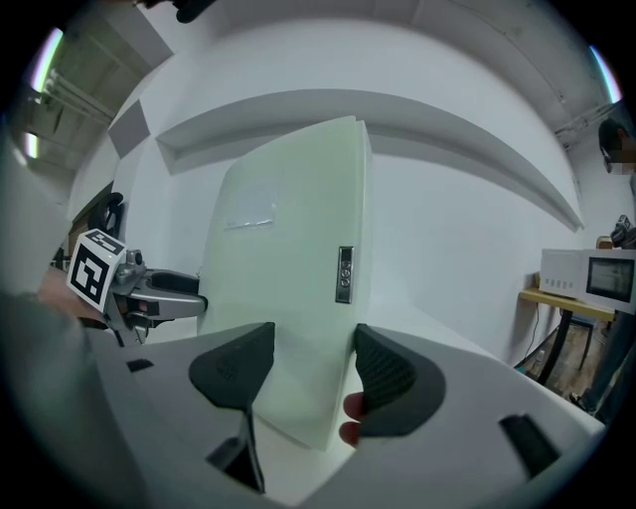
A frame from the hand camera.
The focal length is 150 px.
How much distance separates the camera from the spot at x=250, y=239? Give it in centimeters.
~12.6 centimeters
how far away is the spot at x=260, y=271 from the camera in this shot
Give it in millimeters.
~116 millimeters
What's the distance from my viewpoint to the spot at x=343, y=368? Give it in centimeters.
~7.8 centimeters
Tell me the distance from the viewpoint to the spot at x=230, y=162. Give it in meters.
~0.519 meters
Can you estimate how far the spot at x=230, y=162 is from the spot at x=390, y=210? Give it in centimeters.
~66.5 centimeters
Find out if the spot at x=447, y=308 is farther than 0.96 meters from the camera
no
